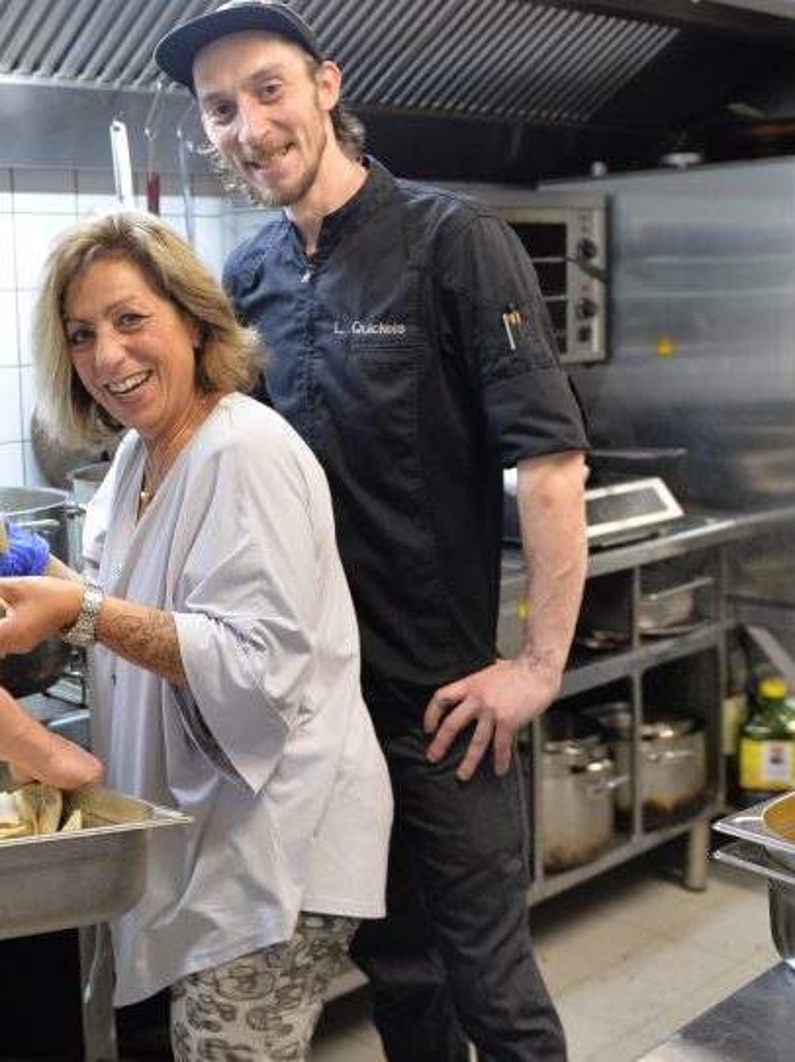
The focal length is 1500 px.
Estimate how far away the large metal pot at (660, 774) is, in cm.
373.2
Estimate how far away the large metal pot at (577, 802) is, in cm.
346.1
